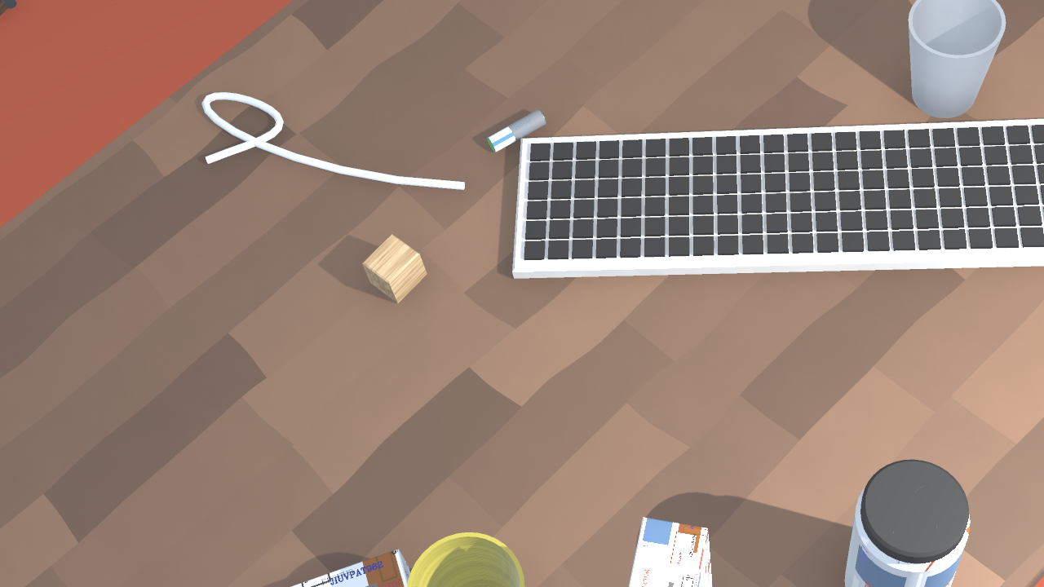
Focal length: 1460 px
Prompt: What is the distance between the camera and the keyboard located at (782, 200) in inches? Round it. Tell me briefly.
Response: It's roughly 45 inches from the lens.

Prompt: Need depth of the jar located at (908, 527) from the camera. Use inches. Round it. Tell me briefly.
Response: About 34 inches.

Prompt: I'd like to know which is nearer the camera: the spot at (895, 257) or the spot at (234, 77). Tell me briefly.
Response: It's the spot at (895, 257).

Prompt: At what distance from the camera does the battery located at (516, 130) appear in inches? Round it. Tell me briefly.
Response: 48 inches, roughly.

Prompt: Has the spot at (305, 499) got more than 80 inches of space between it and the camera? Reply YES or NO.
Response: NO

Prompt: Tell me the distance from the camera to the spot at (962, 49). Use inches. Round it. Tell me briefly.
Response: Depth: 47 inches.

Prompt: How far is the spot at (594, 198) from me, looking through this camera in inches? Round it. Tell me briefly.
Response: That's 46 inches.

